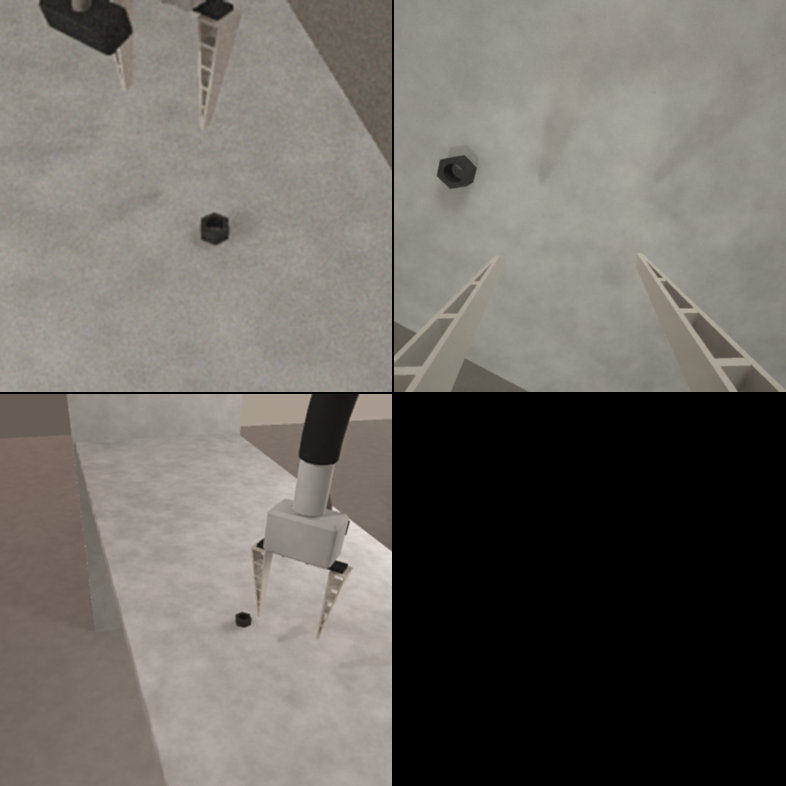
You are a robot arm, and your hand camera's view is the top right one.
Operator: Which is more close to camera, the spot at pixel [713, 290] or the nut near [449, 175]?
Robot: Going with the nut near [449, 175].
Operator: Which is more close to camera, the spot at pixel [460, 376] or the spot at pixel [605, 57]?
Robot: Going with the spot at pixel [605, 57].
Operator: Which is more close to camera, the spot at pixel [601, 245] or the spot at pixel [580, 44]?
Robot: Going with the spot at pixel [580, 44].
